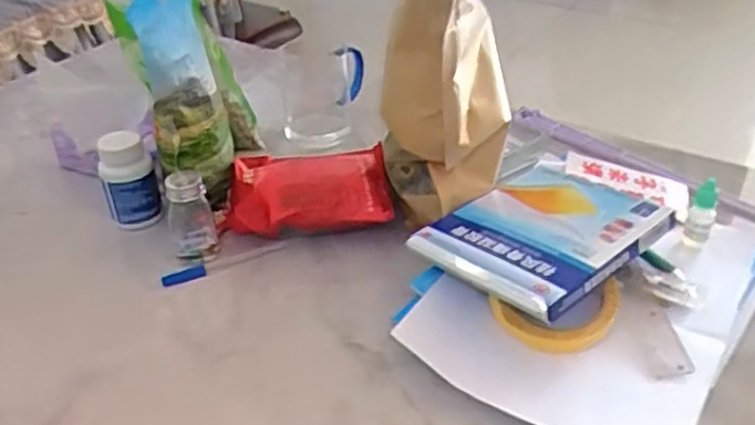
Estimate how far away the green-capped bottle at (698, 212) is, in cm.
63.1
